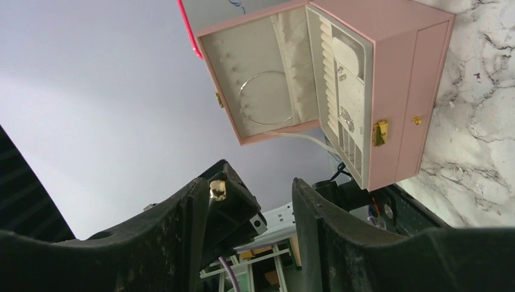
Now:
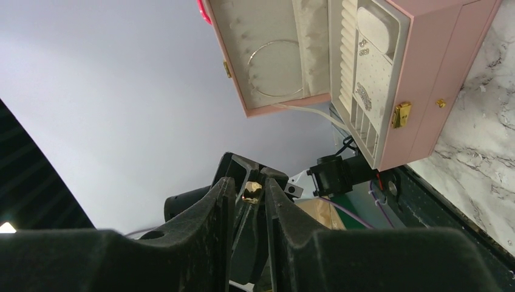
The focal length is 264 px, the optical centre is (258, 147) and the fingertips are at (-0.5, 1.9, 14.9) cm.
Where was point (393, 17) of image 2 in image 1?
[359, 43]
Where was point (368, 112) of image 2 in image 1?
[352, 134]
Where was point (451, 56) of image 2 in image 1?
[418, 76]
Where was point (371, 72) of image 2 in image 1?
[350, 95]
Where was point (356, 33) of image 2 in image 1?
[334, 61]
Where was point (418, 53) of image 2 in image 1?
[386, 73]
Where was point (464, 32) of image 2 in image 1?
[425, 54]
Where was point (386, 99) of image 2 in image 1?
[364, 118]
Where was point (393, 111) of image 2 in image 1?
[372, 129]
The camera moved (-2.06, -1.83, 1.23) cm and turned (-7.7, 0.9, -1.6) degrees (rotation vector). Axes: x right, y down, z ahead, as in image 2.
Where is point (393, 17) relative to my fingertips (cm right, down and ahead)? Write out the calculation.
Same point in image 1: (359, 43)
Lens distortion: small
Without the rotation = (359, 43) rotated by (7.7, -0.9, 1.6) degrees = (364, 3)
Shift in x = 364 - 393 = -29 px
Pixels from centre = 364 - 258 = 106 px
Depth = (focal length * move right - pixels from centre * move ahead) / shift = (264 * (-2.06) - 106 * 1.23) / (-29) = (-543.84 - 130.38) / (-29) = -674.22 / (-29) = 23.2 cm
Right of the camera ≈ 12.0 cm
Down from the camera ≈ -11.5 cm
Offset = (right, down, depth) - fingertips = (12.0, -11.5, 23.2) - (-0.5, 1.9, 14.9) = (12.5, -13.4, 8.3) cm
Would the fingertips close on that exact spot? no
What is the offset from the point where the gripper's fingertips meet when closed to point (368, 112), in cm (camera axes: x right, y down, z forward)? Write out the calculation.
Same point in image 1: (352, 134)
Lens distortion: small
Without the rotation = (352, 134) rotated by (7.7, -0.9, 1.6) degrees = (350, 101)
Shift in x = 350 - 368 = -18 px
Pixels from centre = 350 - 258 = 92 px
Depth = (focal length * move right - pixels from centre * move ahead) / shift = (264 * (-2.06) - 92 * 1.23) / (-18) = (-543.84 - 113.16) / (-18) = -657 / (-18) = 36.5 cm
Right of the camera = (x - centre x) * depth / focal length = (368 - 258) * 36.5 / 264 = 15.2 cm
Down from the camera = (y - centre y) * depth / focal length = (112 - 147) * 36.5 / 264 = -4.8 cm
Offset = (right, down, depth) - fingertips = (15.2, -4.8, 36.5) - (-0.5, 1.9, 14.9) = (15.7, -6.7, 21.6) cm
Would the fingertips close on that exact spot? no
